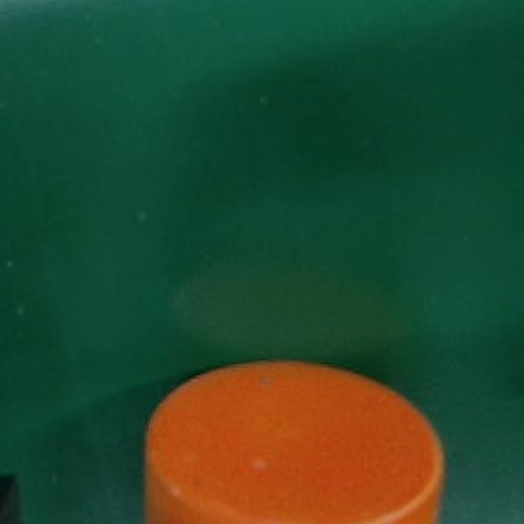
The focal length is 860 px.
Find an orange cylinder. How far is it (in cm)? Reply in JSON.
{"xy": [294, 497], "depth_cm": 12.9}
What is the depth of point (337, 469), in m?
0.133
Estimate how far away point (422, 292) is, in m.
0.150
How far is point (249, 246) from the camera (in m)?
0.149
